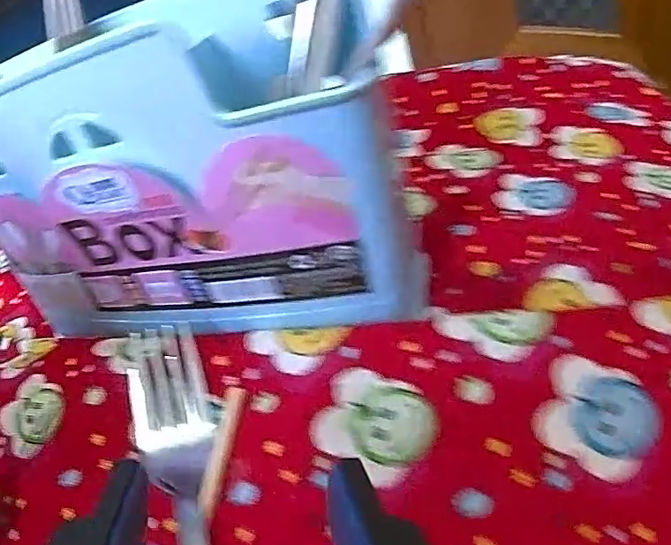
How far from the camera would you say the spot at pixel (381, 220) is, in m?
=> ~0.183 metres.
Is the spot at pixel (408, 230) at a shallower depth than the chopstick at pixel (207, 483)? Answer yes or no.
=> No.
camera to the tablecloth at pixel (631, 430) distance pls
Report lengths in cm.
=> ~14.7 centimetres.
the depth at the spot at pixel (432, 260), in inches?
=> ~9.8 inches.
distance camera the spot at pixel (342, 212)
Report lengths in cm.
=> ~17.8 centimetres.
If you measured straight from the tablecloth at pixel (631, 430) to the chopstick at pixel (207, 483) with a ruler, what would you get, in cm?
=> ~14.1 centimetres.
